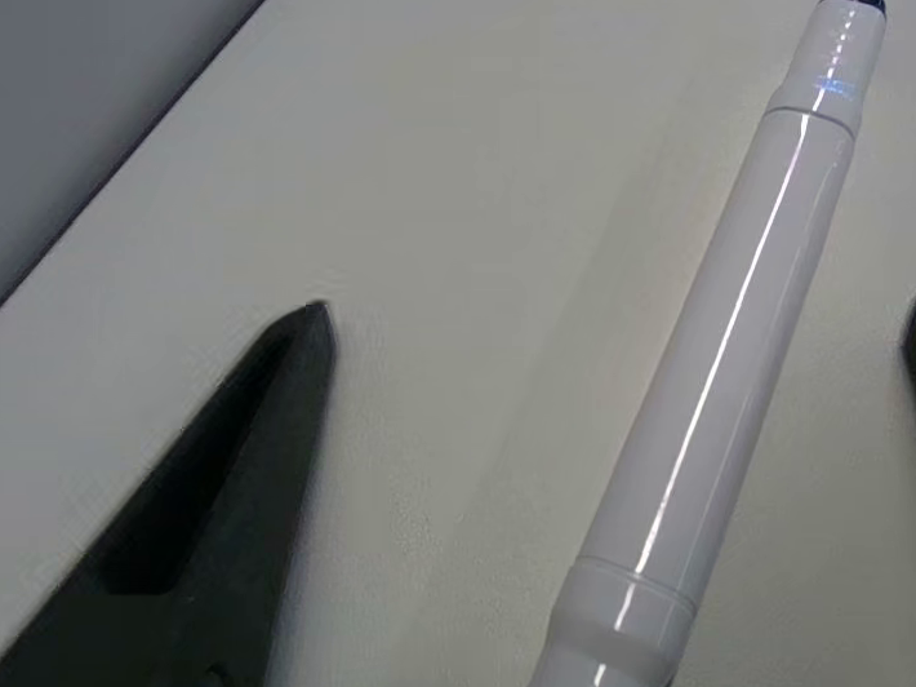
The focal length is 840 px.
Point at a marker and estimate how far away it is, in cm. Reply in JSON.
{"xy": [631, 593], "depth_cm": 11.3}
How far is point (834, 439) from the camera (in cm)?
12.7
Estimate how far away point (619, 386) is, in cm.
13.3
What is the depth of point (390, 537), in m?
0.12
